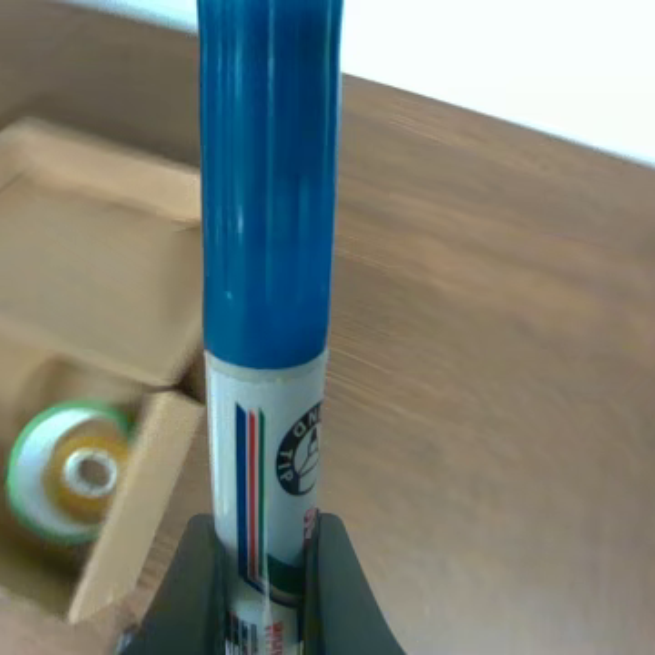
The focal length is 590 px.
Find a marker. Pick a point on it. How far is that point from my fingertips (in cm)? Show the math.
Where the fingertips would meet: at (266, 542), depth ≈ 9.5 cm
Marker: at (270, 75), depth ≈ 6.0 cm
Ahead = object depth - fingertip depth = 6.0 - 9.5 = -3.5 cm
Right of the fingertips ≈ 0.0 cm
Down from the fingertips ≈ -6.0 cm
Distance = √(ahead² + right² + down²) = √((-3.5)² + 0.0² + (-6.0)²) = 6.9 cm
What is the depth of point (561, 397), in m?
0.404
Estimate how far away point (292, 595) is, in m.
0.083
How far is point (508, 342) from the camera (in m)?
0.416
